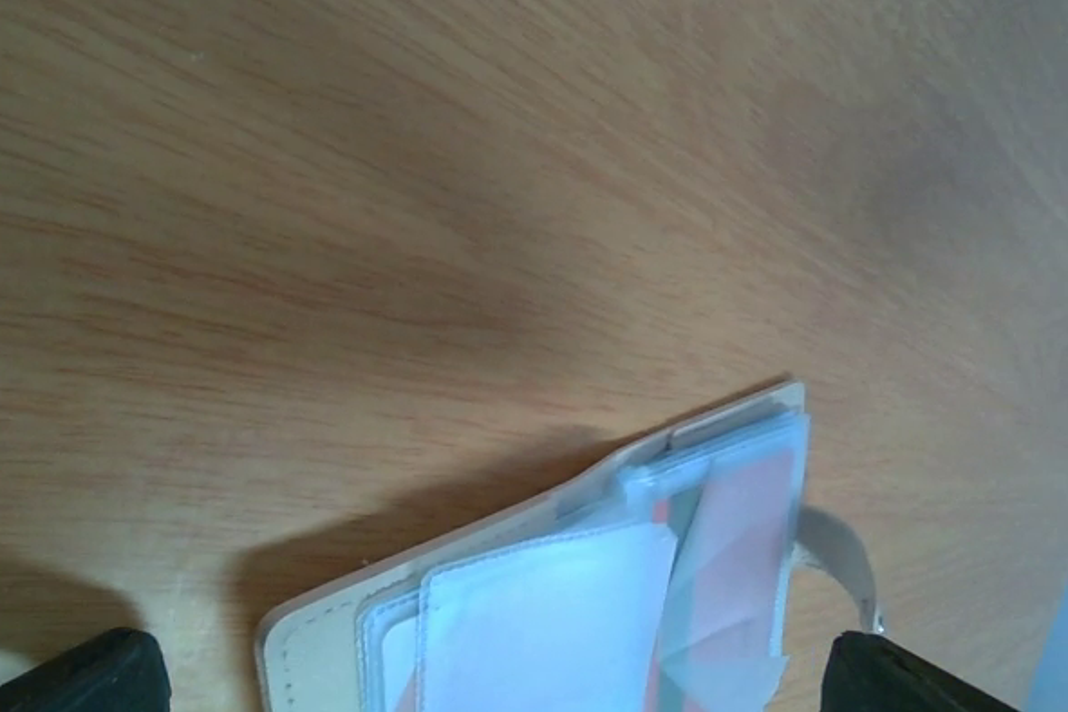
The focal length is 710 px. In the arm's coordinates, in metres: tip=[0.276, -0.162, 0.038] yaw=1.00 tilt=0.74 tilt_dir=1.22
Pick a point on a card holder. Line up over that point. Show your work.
Card holder: at (434, 698)
Going straight down, the gripper lands at: (392, 598)
Offset right in the image ≈ 0.007 m
Offset up in the image ≈ -0.023 m
Image right, in the arm's axes = (cos(yaw), sin(yaw)) = (cos(1.00), sin(1.00)) = (0.540, 0.841)
Image up, in the arm's axes = (-sin(yaw), cos(yaw)) = (-0.841, 0.540)
Move = offset right × image right + offset up × image up = 0.007 × (0.540, 0.841) + (-0.023) × (-0.841, 0.540) = (0.023, -0.007) m
Goal = tip + move = (0.276, -0.162) + (0.023, -0.007) = (0.299, -0.169) m
Distance to move = √(0.023² + (-0.007)²) = 0.024 m
Lined up to begin with (within 0.02 m)? 0.024 ≥ 0.02, so no
